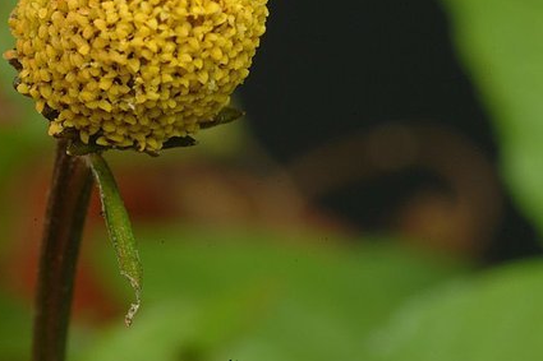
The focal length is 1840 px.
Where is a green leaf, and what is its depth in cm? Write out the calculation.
Pixel: (118, 228)
Endpoints: (97, 153), (130, 323)
Size in pixels = sqrt((130 - 97)^2 + (323 - 153)^2) = 173 px
Actual size: about 1.0 cm
Distance from the camera = focal length * actual size / size in pixels = 1840 * 1.0 / 173 = 10.6 cm
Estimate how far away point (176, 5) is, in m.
0.104
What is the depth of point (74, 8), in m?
0.106
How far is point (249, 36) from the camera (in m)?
0.107
